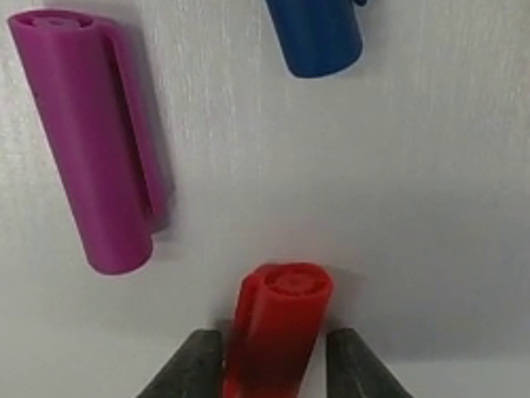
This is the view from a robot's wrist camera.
Does the purple cap at [90, 140] appear somewhere other than left of the photo's centre?
Answer:
no
If air were blown at the purple cap at [90, 140] from the photo's middle outward, which way would the purple cap at [90, 140] be pushed, left or right?
Answer:
left
